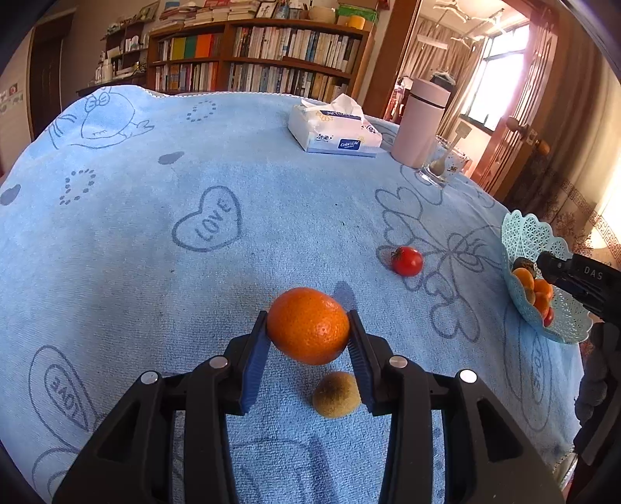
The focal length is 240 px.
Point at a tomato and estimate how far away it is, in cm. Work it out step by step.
Pixel: (408, 261)
Edges: (407, 246), (407, 276)
Size in pixels = 276 − 246 = 30 px
True size ≈ 2.5 cm
Distance = focal length × true size / size in pixels = 240 × 2.5 / 30 = 20.0 cm
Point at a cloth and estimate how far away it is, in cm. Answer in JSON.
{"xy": [156, 221], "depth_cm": 17.3}
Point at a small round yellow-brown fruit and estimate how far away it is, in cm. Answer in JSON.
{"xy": [335, 396], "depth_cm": 10.6}
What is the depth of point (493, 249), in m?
0.27
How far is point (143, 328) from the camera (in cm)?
12.0
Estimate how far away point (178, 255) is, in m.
0.16
